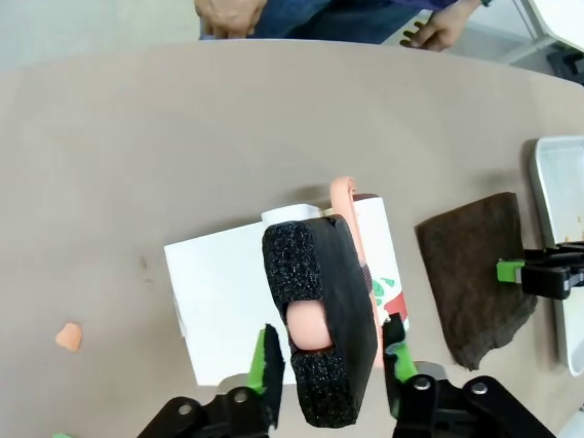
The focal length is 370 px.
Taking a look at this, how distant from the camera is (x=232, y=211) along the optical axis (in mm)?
274

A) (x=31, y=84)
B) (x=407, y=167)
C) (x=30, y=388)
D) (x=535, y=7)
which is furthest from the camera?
(x=535, y=7)

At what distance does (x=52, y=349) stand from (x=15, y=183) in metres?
0.119

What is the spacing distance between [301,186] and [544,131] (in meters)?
0.451

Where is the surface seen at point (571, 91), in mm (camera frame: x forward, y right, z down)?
(578, 571, -264)

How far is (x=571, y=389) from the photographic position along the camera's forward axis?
1.489 feet

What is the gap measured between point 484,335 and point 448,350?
5.3cm

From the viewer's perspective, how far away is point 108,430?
0.213m

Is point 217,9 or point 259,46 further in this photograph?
point 217,9

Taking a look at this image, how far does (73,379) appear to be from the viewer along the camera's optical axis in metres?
0.211

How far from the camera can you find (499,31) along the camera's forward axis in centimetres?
184.6

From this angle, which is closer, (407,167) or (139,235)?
(139,235)

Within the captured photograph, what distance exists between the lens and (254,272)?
217 mm

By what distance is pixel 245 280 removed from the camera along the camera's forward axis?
22.0cm

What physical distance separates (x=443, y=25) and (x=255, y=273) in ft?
1.720

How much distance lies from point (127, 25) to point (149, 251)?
1.172 metres

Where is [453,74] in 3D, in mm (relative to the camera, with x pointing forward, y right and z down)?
(404, 197, -178)

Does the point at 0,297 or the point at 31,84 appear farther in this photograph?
the point at 31,84

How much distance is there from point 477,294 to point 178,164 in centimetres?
32.3

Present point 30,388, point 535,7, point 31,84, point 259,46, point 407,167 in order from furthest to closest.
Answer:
point 535,7, point 407,167, point 259,46, point 31,84, point 30,388

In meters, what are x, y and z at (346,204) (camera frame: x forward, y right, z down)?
(0.235, 0.035, -0.009)

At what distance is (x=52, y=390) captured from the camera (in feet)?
0.665

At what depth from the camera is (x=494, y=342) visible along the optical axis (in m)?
0.362
